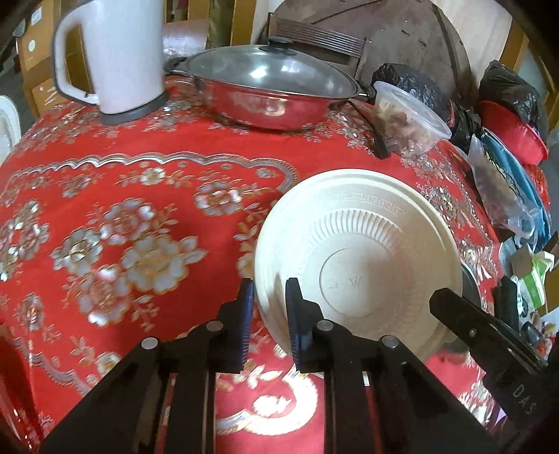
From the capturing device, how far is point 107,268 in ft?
0.500

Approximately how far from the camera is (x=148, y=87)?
0.825 feet

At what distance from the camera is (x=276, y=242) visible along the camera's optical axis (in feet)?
0.433

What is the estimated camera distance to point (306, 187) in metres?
0.148

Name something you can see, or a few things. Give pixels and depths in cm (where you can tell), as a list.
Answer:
- lidded steel pan (273, 91): 19.6 cm
- white kettle (115, 52)
- cream ribbed plate (356, 244): 16.3 cm

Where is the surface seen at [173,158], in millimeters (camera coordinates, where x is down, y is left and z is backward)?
(-84, 113, -230)

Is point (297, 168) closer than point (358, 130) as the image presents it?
Yes

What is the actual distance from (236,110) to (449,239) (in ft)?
0.868

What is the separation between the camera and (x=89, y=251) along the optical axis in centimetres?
15.5

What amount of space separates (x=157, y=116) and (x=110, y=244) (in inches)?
8.98

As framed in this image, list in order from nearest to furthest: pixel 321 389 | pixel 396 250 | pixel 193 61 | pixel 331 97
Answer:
pixel 321 389, pixel 396 250, pixel 331 97, pixel 193 61

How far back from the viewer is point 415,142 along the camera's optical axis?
28.0 centimetres

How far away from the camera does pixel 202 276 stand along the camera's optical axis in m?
0.167

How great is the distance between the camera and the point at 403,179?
0.283 meters

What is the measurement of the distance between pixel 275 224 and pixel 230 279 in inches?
2.60

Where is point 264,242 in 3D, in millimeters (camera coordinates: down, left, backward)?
(8, 2, -126)

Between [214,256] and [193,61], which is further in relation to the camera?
[193,61]

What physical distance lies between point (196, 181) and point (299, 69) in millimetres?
285
